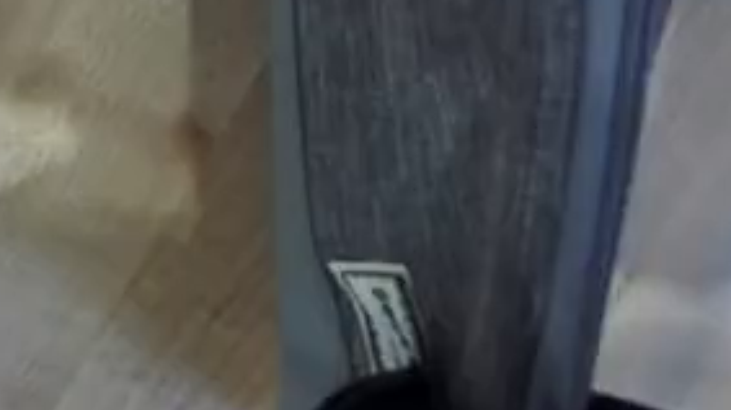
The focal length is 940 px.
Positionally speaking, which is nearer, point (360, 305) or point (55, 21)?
point (360, 305)

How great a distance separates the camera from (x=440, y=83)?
17.9 centimetres

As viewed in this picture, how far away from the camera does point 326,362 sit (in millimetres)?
199

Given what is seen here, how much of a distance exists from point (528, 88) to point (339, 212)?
4.7 cm

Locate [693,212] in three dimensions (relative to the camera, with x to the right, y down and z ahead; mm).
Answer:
(92, 3, 283)

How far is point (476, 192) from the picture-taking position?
17.4cm

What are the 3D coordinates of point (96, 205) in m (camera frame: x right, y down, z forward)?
(-0.064, 0.000, 0.219)

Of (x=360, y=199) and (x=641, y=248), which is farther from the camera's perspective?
(x=641, y=248)

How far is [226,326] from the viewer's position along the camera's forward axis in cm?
23.3

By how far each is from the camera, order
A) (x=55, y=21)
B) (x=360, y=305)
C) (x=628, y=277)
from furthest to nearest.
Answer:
(x=628, y=277) → (x=55, y=21) → (x=360, y=305)

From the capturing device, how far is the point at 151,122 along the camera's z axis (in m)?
0.223

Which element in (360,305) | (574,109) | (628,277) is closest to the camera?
(574,109)

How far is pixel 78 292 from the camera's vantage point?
21.9 centimetres

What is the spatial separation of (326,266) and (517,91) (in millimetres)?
55

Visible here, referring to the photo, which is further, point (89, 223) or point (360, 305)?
point (89, 223)

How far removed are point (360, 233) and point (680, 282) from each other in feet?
0.426

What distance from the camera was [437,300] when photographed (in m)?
0.179

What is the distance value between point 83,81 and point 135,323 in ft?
0.193

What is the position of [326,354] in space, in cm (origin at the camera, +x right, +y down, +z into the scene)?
(-0.8, 3.2, 19.9)

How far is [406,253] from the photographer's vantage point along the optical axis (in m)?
0.184

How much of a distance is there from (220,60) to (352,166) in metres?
0.055

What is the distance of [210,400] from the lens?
23.3 cm

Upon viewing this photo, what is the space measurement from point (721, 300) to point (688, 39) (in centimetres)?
7.5
